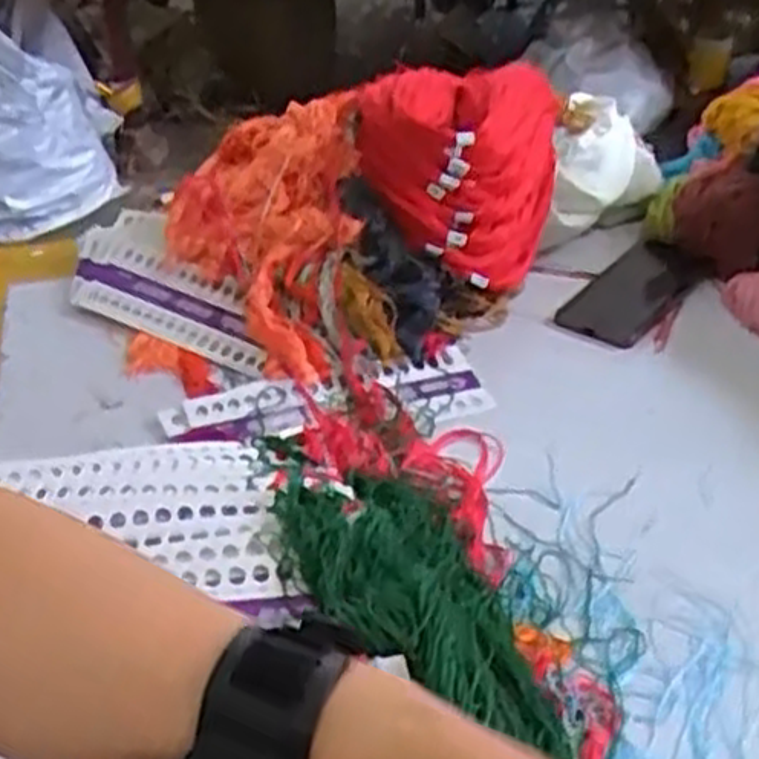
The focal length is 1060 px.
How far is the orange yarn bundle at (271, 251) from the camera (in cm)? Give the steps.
Opposite edges: (313, 99), (313, 385)
Physical size ≈ 26.3 cm
Size in pixels = 385 - 99 = 286 px
Distance from the camera = focal length × physical size / size in pixels = 1060 × 26.3 / 286 = 97.5 cm
